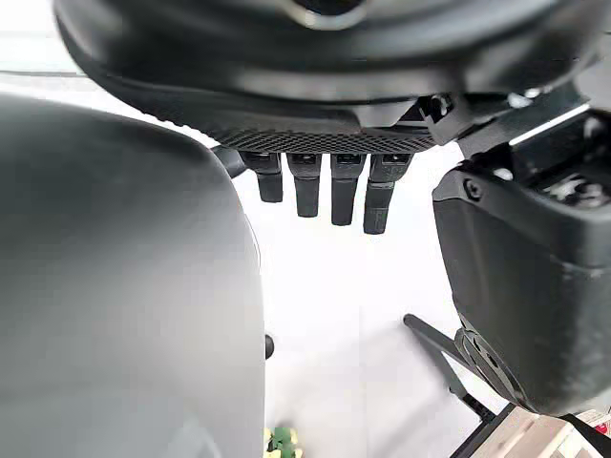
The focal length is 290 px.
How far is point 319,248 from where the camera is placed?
77.9cm

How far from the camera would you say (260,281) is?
4.50 inches

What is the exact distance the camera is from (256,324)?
0.106m

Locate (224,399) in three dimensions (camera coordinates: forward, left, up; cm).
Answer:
(9.2, 3.0, -5.1)

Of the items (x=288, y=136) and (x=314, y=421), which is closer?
(x=288, y=136)

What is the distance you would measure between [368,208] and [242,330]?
10.3 centimetres

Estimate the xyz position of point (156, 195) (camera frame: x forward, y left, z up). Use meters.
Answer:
(0.075, 0.042, 0.011)

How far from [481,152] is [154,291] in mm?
81

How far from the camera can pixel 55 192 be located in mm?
61

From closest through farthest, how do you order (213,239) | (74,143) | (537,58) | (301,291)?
(537,58)
(74,143)
(213,239)
(301,291)

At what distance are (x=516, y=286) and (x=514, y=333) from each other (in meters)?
0.015

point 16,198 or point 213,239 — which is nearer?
point 16,198

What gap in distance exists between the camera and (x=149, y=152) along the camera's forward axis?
0.248 feet

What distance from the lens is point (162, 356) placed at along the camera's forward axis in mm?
71

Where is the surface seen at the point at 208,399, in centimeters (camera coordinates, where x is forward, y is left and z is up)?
(8.6, 3.3, -4.8)

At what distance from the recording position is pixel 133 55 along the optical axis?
4.5 centimetres

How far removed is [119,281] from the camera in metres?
0.065

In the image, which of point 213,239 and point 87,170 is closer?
point 87,170

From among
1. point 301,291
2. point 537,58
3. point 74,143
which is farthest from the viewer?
point 301,291

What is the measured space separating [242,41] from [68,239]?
2.12 inches

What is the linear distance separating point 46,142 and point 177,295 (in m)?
0.044

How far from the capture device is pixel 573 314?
5.6 cm

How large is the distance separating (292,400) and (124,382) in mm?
828
